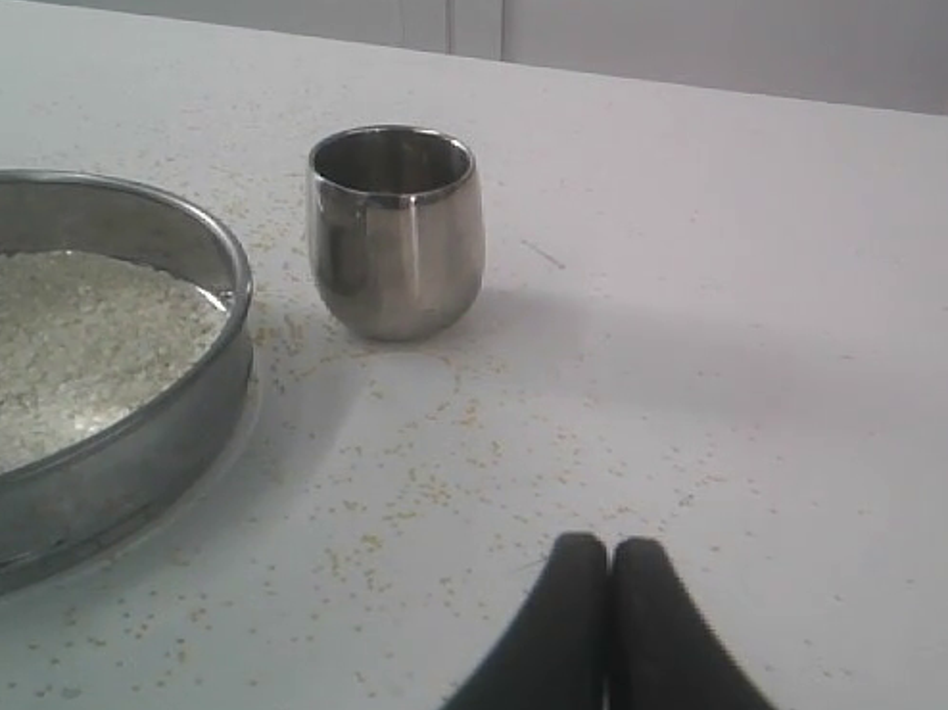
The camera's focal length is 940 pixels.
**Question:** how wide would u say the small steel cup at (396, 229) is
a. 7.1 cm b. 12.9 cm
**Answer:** a

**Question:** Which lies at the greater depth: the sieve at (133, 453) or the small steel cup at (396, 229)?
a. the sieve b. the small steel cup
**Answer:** b

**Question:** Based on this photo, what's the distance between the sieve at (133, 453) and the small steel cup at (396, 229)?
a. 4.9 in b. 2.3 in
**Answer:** a

